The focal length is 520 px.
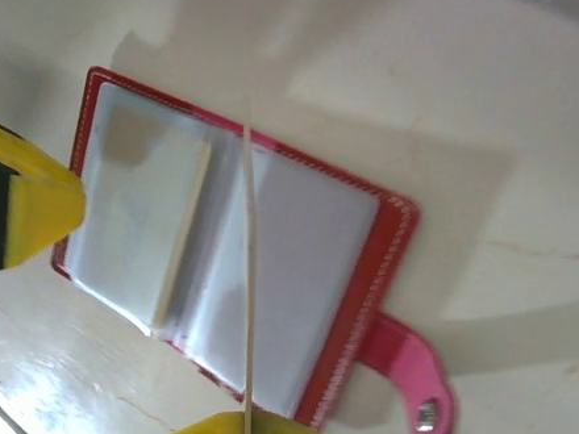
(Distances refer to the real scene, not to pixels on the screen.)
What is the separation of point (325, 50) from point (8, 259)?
0.435 feet

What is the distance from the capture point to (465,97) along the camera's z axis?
16.5 centimetres

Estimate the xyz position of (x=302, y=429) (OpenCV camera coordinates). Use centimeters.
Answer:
(0.2, 3.4, 8.1)

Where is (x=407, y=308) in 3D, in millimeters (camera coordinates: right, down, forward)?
(40, 31, 179)

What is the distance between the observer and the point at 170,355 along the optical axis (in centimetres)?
23.1

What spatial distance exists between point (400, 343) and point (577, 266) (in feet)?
0.190

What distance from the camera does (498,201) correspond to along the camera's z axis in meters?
0.163

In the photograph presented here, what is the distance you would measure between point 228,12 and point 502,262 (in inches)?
5.19

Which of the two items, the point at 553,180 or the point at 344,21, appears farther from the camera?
the point at 344,21

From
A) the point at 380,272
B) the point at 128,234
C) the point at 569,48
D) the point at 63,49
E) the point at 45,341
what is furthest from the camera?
the point at 45,341

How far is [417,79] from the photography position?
0.171m

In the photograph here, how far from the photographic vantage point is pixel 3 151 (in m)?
0.184

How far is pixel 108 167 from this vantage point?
22.2cm

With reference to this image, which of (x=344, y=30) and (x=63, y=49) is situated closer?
(x=344, y=30)

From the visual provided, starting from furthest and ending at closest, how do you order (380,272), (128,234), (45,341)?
(45,341) → (128,234) → (380,272)

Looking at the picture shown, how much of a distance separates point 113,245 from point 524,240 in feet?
0.531

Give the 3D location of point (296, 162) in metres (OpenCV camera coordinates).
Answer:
(0.002, -0.019, 0.187)

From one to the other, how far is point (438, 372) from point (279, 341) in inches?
2.44

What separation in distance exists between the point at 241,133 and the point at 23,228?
0.086 meters

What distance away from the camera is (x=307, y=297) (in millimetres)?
187

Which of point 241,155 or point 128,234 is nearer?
point 241,155

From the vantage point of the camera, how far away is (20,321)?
0.282 metres

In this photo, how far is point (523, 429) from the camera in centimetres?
16.5
